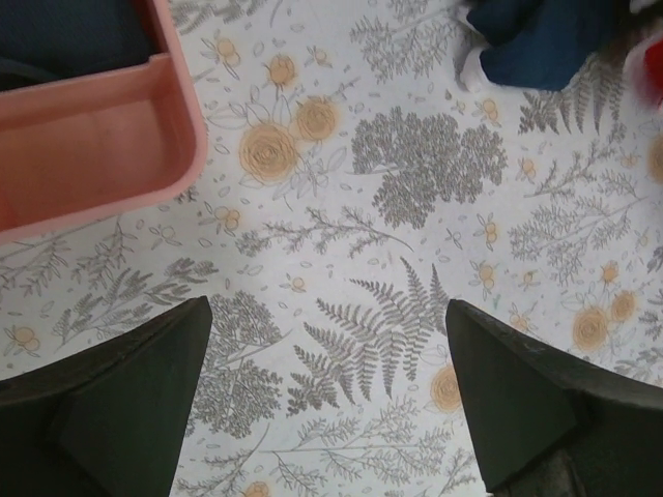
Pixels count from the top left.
distance to the point at (291,395) minus distance to the point at (49,97)	4 inches.
the point at (558,434) distance from viewpoint	3 inches.
more distant of the point at (376,240) / the point at (174,115)	The point at (376,240).
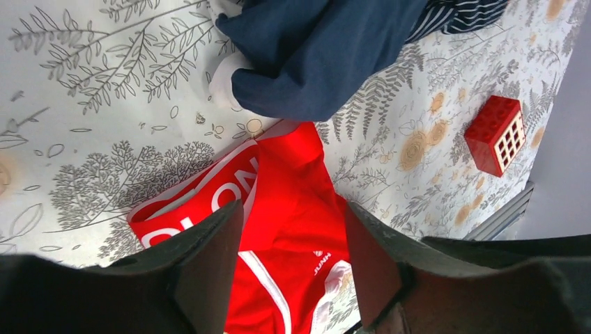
distance to the point at (111,31) minus distance to the point at (179,277)	3 inches.
the point at (218,259) distance from viewpoint	4 inches.
more distant of the point at (409,234) / the point at (21,243)	The point at (409,234).
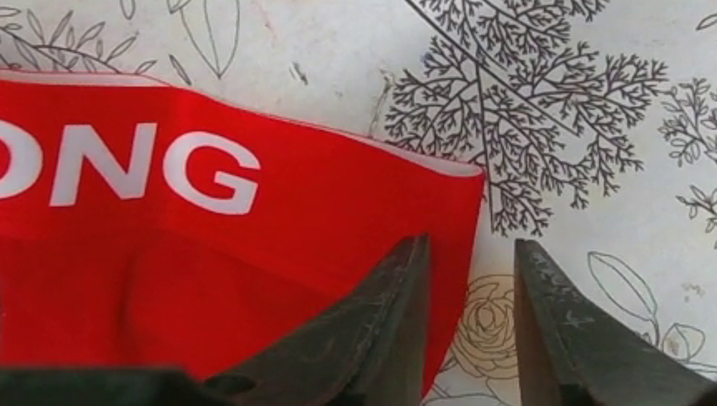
the point at (271,202) distance from viewpoint	6 inches.
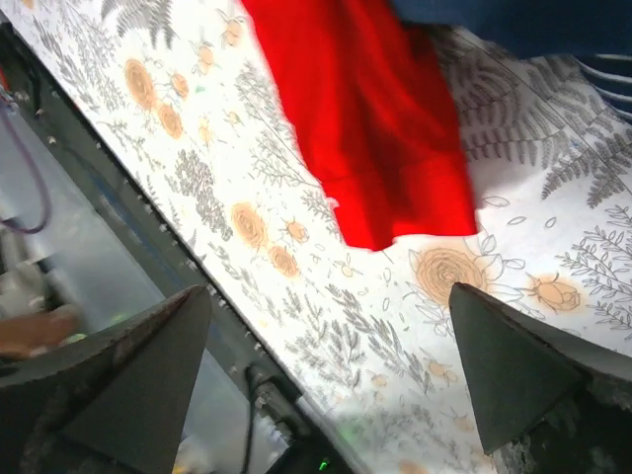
the point at (252,85) distance from viewpoint	11 inches.
